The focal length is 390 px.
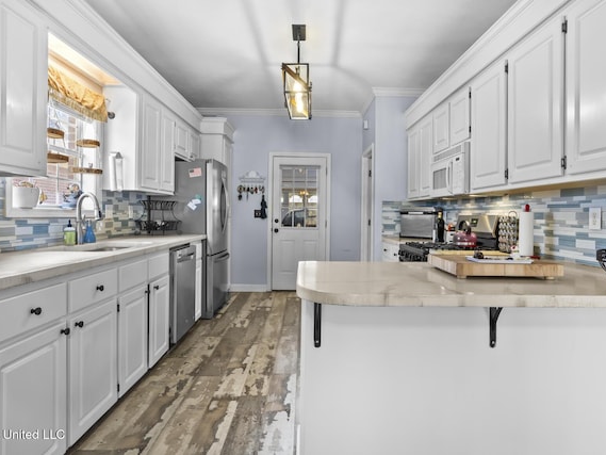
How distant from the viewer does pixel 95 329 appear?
6.57 feet

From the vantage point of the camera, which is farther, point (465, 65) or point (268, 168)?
point (268, 168)

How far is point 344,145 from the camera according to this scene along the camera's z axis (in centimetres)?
547

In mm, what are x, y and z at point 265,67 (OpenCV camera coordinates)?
(-363, -1562, 3838)

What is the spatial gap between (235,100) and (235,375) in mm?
3481

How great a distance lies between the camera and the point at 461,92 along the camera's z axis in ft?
9.83

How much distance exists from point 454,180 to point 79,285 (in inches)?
104

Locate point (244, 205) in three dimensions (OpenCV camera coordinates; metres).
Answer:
(-0.81, -0.31, 5.48)

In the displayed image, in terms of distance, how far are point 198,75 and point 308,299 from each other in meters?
3.56

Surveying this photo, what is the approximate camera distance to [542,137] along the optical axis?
1.98 metres

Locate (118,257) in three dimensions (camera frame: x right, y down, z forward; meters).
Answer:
(-1.04, 0.17, 2.25)

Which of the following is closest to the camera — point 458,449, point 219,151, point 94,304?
point 458,449

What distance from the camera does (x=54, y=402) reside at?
5.53 ft

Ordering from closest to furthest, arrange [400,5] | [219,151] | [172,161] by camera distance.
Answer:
[400,5]
[172,161]
[219,151]

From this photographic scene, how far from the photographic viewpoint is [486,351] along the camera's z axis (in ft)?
4.38

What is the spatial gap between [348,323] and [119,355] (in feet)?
5.20

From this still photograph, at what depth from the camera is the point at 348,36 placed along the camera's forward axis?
315 cm

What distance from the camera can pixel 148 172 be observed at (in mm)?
3498

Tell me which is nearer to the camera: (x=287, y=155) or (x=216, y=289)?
(x=216, y=289)

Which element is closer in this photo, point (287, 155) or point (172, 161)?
point (172, 161)

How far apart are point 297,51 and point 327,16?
0.55 m

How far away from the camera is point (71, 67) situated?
2856 millimetres

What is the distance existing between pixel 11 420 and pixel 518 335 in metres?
1.83
